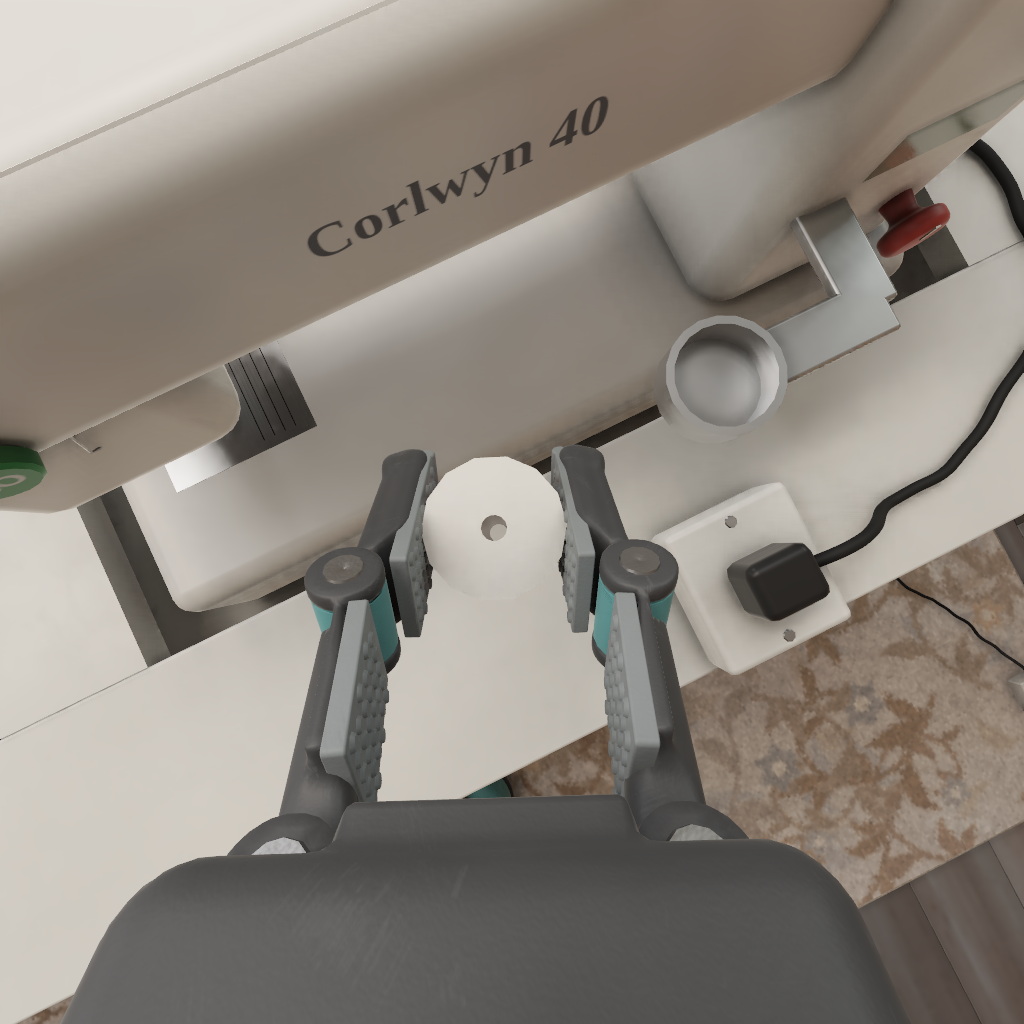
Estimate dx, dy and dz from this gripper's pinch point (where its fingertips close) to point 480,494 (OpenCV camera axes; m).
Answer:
(-0.003, -0.005, -0.015)

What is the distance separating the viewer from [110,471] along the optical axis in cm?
18.8

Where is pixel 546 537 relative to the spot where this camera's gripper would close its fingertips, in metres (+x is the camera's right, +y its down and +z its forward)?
(0.012, 0.004, -0.016)

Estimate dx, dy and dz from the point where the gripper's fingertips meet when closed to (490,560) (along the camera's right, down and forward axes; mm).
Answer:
(0, 10, -16)

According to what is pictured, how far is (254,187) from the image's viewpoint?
9.9cm

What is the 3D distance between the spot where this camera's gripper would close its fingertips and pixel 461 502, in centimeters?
1.7

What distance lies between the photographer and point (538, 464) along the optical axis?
0.366 meters

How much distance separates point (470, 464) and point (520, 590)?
0.031 m

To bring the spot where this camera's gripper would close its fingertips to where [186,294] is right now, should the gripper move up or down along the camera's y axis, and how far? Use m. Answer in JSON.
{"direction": "up", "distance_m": 0.049}

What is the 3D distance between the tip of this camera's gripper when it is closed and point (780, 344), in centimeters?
14.7

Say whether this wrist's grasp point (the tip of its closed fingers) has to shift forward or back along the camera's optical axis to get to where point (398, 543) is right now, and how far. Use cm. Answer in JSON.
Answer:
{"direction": "back", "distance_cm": 2.7}

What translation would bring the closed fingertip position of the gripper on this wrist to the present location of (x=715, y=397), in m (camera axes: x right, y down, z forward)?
(0.083, -0.045, 0.068)

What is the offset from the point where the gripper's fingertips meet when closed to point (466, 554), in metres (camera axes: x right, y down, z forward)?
(-0.006, 0.008, -0.016)

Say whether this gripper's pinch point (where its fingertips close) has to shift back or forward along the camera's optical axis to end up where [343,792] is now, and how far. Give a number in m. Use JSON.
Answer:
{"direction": "back", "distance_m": 0.060}

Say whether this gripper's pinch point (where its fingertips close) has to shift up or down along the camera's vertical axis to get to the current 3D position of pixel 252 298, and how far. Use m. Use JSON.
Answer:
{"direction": "up", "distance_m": 0.053}

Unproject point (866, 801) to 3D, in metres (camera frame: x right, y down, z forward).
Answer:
(0.667, 0.544, 1.002)

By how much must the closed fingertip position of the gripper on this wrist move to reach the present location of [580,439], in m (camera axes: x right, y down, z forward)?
(0.048, -0.048, 0.205)

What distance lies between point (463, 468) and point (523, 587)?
0.030 metres

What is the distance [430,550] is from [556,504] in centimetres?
3.0

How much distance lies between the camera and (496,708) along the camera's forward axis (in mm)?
271
